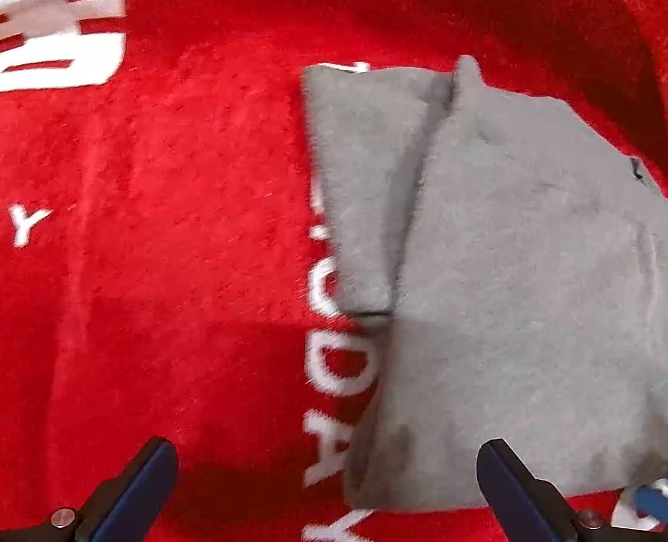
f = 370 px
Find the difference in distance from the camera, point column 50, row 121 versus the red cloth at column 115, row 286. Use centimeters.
roughly 2.6 cm

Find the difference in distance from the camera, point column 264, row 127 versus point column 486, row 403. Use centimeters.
roughly 4.9 cm

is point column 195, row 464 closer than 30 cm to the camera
yes

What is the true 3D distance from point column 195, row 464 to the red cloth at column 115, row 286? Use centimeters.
roughly 10.2 cm

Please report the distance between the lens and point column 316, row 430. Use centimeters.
roughly 15.5 cm

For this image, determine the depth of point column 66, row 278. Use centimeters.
roughly 17.5 cm

